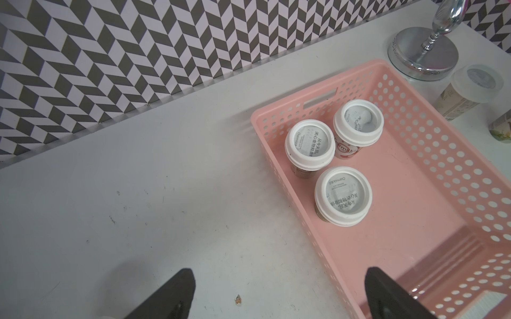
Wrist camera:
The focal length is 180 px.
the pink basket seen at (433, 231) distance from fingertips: 32.1 cm
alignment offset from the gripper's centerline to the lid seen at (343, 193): 9.7 cm right, 4.4 cm down
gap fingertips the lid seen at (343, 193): 17.0 cm
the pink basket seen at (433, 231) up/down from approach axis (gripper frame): 12.0 cm down
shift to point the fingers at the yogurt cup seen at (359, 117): 14.3 cm right, 2.8 cm up
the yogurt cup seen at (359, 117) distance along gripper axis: 22.6 cm
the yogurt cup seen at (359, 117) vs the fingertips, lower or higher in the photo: higher
